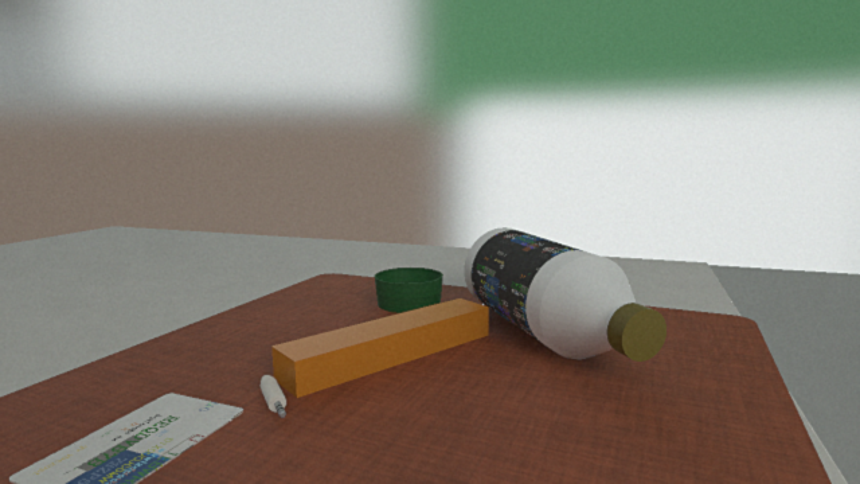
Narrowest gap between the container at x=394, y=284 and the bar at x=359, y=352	41 mm
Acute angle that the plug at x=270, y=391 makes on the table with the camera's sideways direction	64°
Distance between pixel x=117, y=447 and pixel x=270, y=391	73 mm
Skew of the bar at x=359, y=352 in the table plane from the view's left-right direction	40°
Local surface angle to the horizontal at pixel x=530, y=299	81°
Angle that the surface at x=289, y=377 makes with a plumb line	0°
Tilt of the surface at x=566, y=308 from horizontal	77°
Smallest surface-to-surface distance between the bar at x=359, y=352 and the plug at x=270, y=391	4 mm
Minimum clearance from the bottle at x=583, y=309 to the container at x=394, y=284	22 mm
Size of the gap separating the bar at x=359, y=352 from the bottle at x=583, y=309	8 mm
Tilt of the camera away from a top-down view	80°
